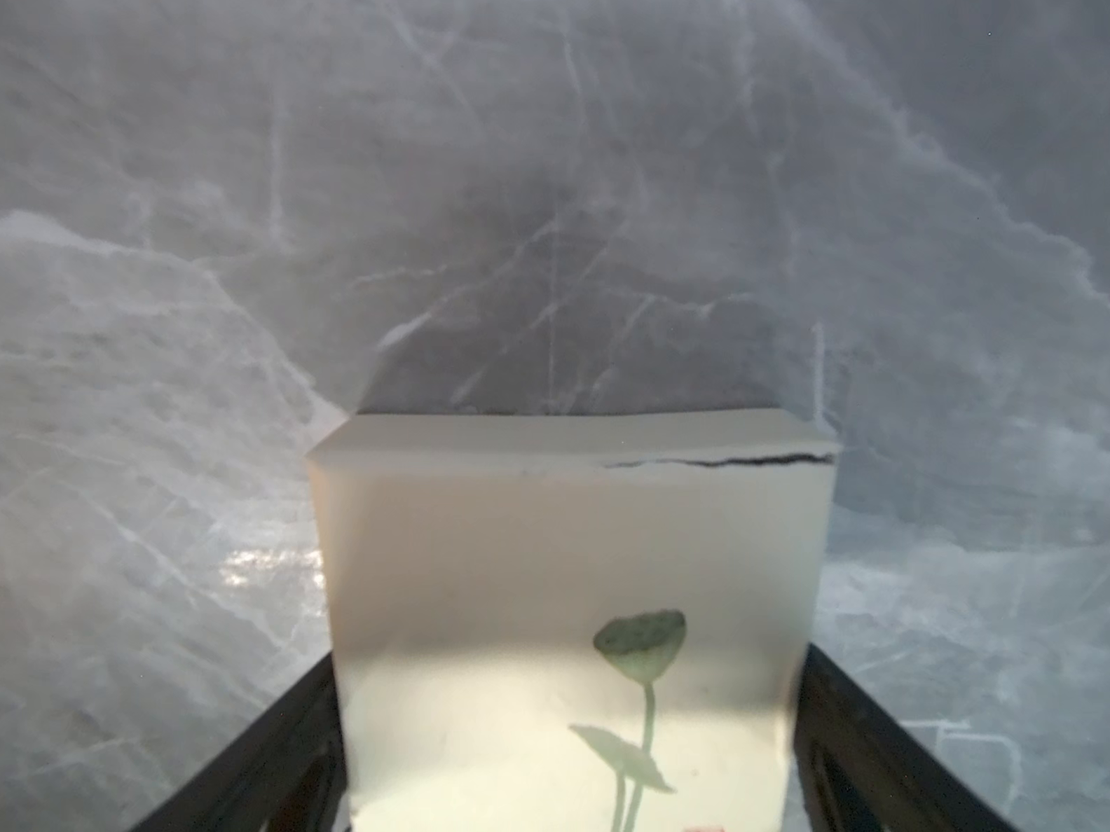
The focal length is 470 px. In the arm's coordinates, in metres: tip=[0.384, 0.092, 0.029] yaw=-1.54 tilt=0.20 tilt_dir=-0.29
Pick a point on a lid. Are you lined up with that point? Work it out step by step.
Lid: at (572, 546)
Going straight down, the gripper lands at: (576, 670)
Offset right in the picture: about -0.002 m
Offset up in the picture: about 0.030 m
Picture right, in the arm's axes = (cos(yaw), sin(yaw)) = (cos(-1.54), sin(-1.54)) = (0.031, -1.000)
Picture up, in the arm's axes = (-sin(yaw), cos(yaw)) = (1.000, 0.031)
Move = offset right * picture right + offset up * picture up = -0.002 * (0.031, -1.000) + 0.030 * (1.000, 0.031) = (0.030, 0.003) m
Goal = tip + move = (0.384, 0.092) + (0.030, 0.003) = (0.414, 0.095) m
Length of the move = sqrt(0.030^2 + 0.003^2) = 0.030 m
Lined up (within 0.02 m)? 0.030 >= 0.02, so no
